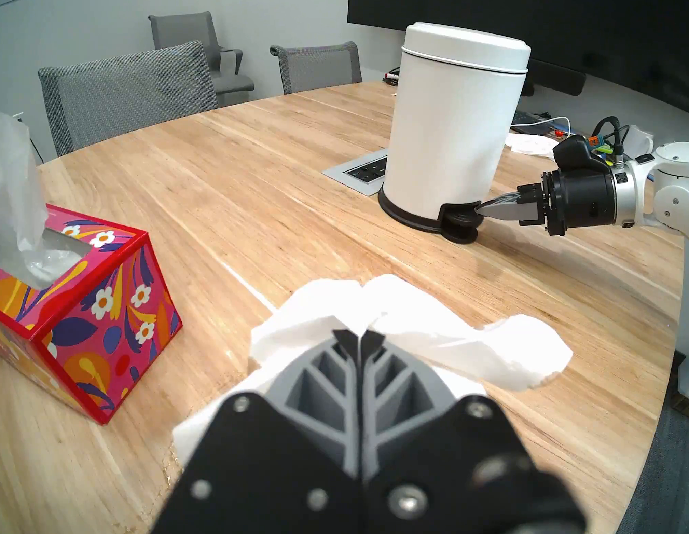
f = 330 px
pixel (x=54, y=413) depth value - 26 cm
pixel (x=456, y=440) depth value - 7 cm
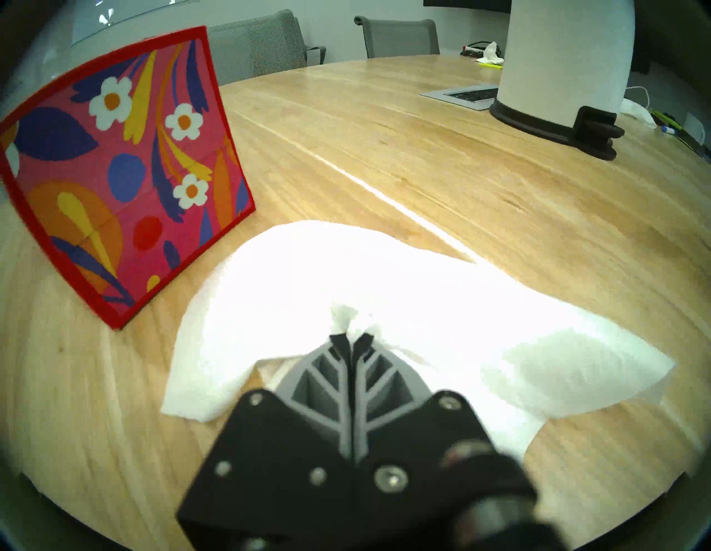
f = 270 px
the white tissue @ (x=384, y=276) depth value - 14 cm
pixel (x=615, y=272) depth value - 14 cm
